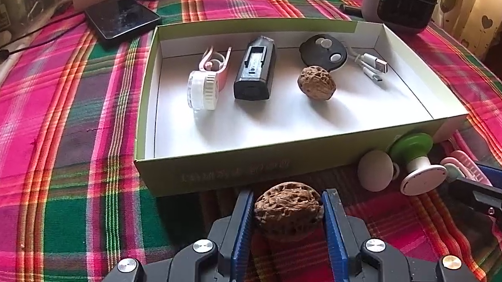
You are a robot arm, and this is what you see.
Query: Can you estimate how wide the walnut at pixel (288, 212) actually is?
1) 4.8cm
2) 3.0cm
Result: 2
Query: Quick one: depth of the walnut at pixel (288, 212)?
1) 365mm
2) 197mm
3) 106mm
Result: 3
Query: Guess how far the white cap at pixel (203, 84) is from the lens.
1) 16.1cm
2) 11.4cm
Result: 1
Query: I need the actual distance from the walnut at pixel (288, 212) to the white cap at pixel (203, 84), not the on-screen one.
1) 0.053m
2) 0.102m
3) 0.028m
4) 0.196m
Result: 2
